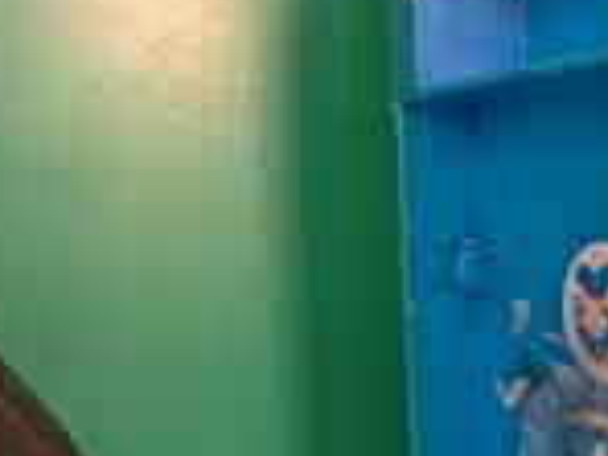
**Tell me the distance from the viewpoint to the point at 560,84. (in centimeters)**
18.1 centimeters.

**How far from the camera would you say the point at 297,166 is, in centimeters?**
22.1 centimeters.

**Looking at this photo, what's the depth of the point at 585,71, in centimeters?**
16.7 centimeters.

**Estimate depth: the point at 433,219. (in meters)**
0.225 meters.

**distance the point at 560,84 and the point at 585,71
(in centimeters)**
1.4 centimeters.

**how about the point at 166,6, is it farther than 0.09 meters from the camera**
Yes.

